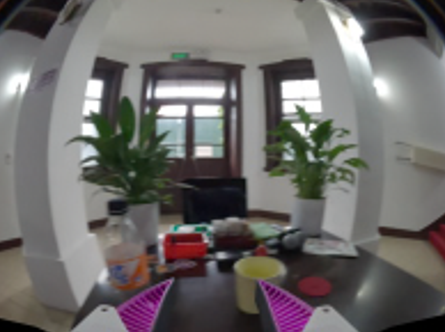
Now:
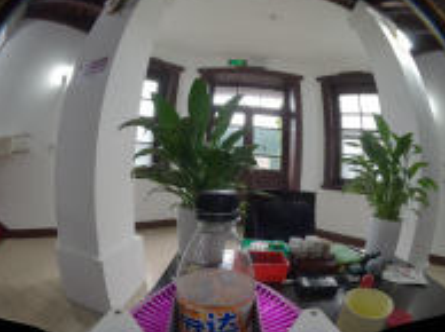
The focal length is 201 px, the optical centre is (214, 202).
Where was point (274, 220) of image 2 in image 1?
[207, 207]
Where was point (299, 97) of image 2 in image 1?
[240, 85]
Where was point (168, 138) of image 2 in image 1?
[103, 149]
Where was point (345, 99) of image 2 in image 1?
[287, 85]
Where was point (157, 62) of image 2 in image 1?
[102, 61]
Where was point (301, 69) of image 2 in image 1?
[243, 59]
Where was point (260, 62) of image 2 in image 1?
[202, 54]
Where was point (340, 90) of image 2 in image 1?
[283, 77]
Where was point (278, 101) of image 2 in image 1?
[220, 91]
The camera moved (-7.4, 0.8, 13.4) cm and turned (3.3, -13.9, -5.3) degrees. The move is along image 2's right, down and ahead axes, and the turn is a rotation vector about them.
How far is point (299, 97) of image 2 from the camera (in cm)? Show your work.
In image 1: (240, 85)
Lens distortion: too large to triangulate
Estimated depth: about 310.5 cm
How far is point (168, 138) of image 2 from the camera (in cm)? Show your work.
In image 1: (103, 149)
Lens distortion: too large to triangulate
Estimated depth: about 50.8 cm
